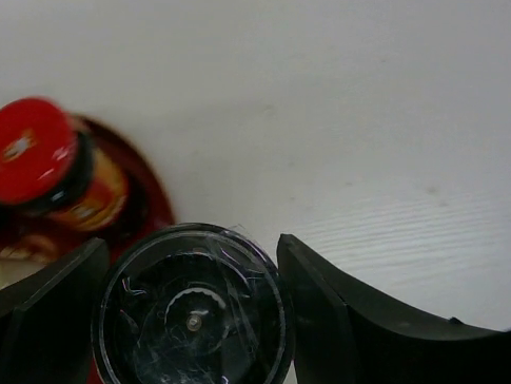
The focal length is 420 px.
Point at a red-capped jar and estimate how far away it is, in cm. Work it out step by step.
Position in the image: (37, 162)
Edge pixels: (45, 215), (80, 127)
Size in the image = √((80 − 45)² + (215 − 127)²) = 95 px
Physical size ≈ 5.8 cm
Depth = focal length × physical size / size in the image = 420 × 5.8 / 95 = 25.6 cm
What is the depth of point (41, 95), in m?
0.43
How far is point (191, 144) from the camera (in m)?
0.37
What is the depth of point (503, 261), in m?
0.29
